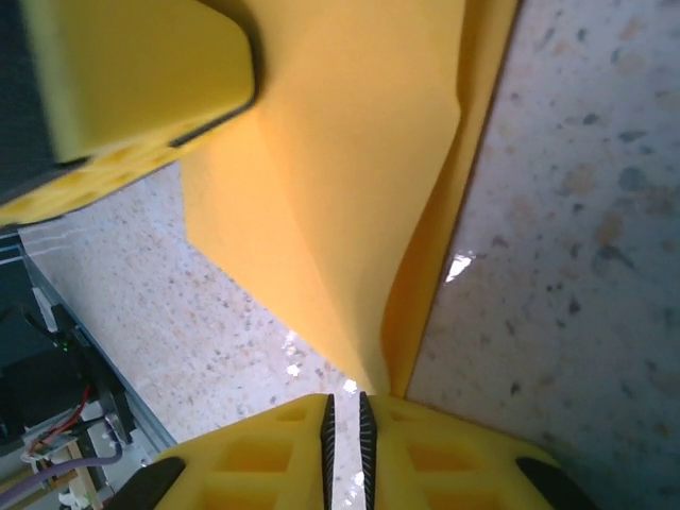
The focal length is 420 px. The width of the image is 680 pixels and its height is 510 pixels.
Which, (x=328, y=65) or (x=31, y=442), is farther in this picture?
(x=31, y=442)

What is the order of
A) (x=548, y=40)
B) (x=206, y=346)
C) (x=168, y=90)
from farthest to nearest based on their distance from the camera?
(x=206, y=346) > (x=168, y=90) > (x=548, y=40)

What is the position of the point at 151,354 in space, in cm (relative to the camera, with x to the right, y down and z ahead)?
(-11.1, 5.5, 24.1)

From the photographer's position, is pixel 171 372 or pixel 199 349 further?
pixel 171 372

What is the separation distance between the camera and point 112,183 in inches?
3.70

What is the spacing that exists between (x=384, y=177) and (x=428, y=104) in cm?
1.5

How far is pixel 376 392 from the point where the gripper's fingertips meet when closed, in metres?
0.008

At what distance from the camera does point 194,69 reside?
3.01 inches

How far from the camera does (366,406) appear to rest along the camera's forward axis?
0.268 feet

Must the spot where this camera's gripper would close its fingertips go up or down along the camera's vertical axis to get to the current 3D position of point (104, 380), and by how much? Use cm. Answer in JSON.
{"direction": "down", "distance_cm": 7.1}

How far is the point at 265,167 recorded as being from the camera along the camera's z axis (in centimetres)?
9.9

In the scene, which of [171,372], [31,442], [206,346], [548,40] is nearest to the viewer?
[548,40]

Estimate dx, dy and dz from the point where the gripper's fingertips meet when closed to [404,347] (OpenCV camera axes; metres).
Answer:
(0.011, -0.017, -0.008)

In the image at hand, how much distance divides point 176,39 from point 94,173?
0.095 feet

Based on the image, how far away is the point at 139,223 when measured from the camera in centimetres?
18.0

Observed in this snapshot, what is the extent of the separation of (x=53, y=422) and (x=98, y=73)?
42.3cm

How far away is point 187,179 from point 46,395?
1.160 ft

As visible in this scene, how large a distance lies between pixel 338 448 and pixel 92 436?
1.429 feet

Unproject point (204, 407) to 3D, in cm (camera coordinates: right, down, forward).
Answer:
(-6.5, 7.1, 19.7)

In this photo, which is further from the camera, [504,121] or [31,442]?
[31,442]

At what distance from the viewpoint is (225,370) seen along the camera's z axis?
16.3 cm

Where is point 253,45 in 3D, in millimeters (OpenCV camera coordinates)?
(-19, -45, 87)

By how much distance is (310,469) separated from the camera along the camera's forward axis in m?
0.061

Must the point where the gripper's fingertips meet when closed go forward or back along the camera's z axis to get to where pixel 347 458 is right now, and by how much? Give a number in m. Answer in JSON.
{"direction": "forward", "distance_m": 0.023}

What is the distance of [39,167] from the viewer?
0.215 feet

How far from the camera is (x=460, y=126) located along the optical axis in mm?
61
